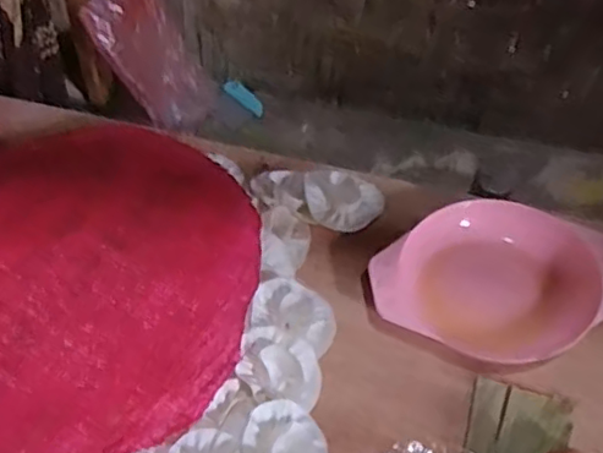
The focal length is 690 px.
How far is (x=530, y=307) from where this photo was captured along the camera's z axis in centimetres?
57.8

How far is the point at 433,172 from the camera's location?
0.796 metres

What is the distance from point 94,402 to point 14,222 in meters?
0.191

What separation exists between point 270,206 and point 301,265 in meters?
0.061

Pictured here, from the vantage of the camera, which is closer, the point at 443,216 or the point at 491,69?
the point at 443,216

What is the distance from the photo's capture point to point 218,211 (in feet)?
1.890

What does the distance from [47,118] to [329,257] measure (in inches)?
12.80

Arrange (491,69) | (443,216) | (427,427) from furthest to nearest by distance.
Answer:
(491,69) > (443,216) > (427,427)

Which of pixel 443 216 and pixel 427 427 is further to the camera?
pixel 443 216

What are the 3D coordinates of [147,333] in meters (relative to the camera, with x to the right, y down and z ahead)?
(-0.117, 0.081, 0.505)

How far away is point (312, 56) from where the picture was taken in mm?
806

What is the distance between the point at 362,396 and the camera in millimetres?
537

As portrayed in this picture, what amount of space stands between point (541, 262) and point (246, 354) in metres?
0.241

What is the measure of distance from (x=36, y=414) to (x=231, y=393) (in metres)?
0.146

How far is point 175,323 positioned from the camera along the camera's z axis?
0.510m

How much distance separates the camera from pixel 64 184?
1.953 feet

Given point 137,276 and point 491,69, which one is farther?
point 491,69

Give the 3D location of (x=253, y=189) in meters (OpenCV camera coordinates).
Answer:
(-0.047, -0.031, 0.640)

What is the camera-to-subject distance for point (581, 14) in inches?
28.33

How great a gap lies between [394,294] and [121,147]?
272mm

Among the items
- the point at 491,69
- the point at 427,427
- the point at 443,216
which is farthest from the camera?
the point at 491,69

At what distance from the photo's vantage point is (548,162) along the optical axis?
807 millimetres

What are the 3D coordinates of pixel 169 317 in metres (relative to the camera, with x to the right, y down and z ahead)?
(-0.101, 0.069, 0.512)
